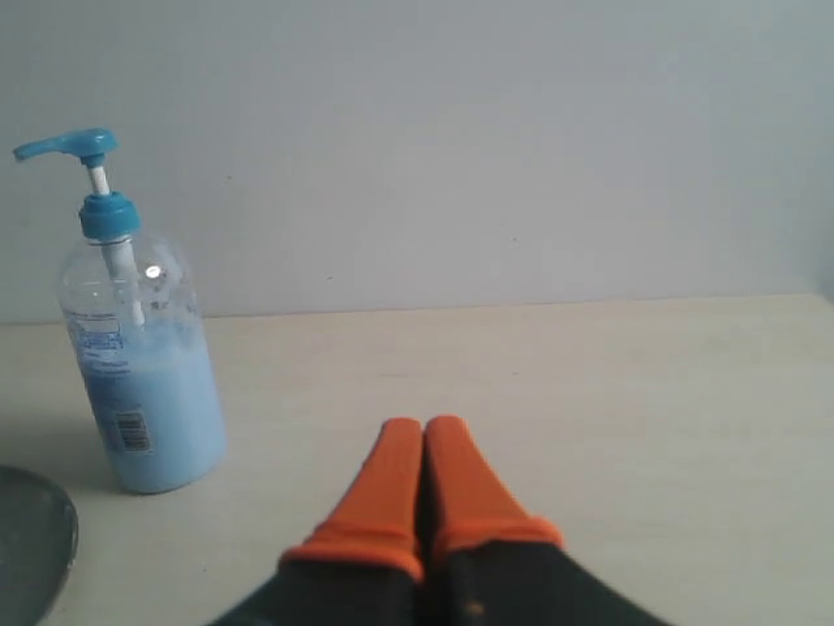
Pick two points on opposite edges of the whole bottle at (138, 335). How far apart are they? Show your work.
Real size ≈ 26.5 cm
Endpoints: (76, 132), (184, 485)
Apparent size = √((184 - 76)² + (485 - 132)²) = 369 px
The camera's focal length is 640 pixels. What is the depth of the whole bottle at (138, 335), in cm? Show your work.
Depth = focal length · real size / apparent size = 640 · 26.5 / 369 = 46.0 cm
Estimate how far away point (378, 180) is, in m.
0.682
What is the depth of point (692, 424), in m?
0.528
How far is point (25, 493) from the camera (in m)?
0.481
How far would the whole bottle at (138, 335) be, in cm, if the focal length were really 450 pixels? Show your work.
Depth = focal length · real size / apparent size = 450 · 26.5 / 369 = 32.3 cm
